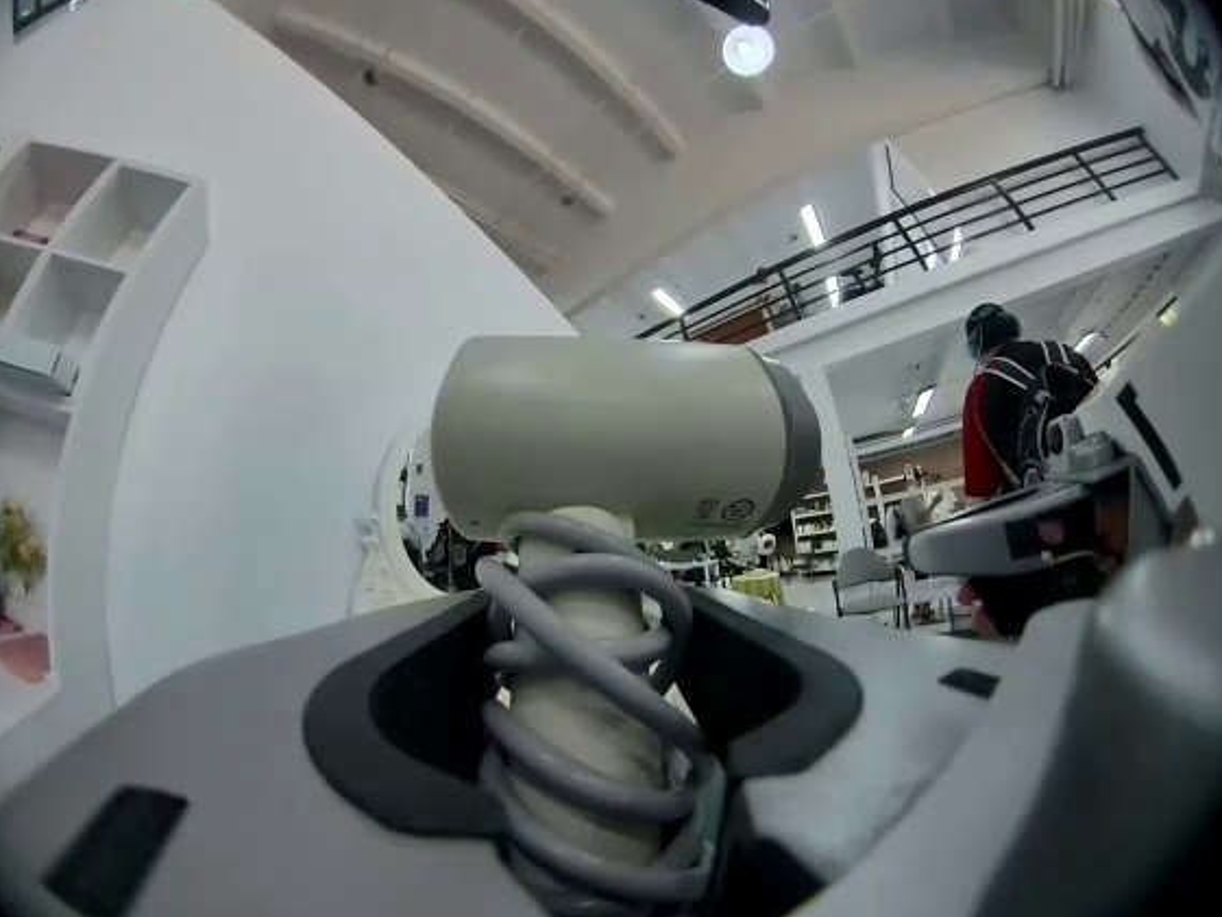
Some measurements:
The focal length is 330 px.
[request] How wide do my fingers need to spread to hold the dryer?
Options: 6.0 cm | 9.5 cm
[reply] 6.0 cm
